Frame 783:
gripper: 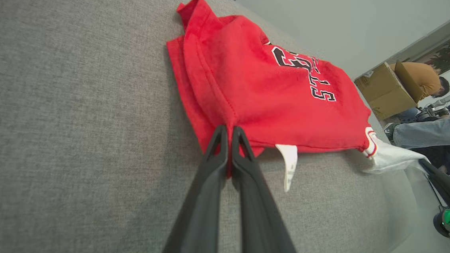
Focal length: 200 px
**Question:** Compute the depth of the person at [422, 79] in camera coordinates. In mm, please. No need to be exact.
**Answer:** Approximately 1446 mm.

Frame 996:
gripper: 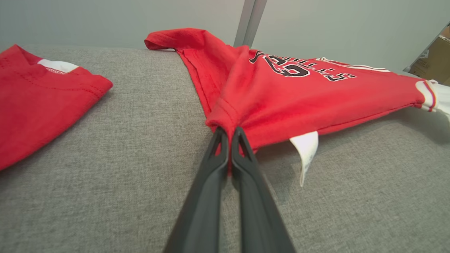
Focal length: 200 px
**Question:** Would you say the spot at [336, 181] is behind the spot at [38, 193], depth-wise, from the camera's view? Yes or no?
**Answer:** yes

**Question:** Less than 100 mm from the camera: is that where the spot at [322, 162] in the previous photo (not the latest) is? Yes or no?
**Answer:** no

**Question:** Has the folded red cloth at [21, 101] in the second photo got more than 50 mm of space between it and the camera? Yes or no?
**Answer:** yes

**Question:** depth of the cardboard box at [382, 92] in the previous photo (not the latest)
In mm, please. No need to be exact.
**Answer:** Somewhere near 973 mm.

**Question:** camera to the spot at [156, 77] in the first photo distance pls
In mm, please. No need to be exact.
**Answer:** Close to 157 mm.

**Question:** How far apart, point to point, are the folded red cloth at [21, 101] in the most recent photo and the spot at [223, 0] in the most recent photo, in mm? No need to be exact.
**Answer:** It's about 463 mm.

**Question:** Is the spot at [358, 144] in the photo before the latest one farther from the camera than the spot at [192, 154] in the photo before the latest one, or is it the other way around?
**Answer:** The spot at [358, 144] in the photo before the latest one is farther.

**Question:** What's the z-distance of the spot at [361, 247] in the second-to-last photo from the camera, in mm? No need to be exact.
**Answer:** Close to 243 mm.

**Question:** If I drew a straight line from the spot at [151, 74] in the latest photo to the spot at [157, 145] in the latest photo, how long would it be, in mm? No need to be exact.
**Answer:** 91 mm

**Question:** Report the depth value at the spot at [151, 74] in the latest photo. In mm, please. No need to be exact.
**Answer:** It's 194 mm away.

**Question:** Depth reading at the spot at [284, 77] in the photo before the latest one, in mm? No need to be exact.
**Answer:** 207 mm from the camera.

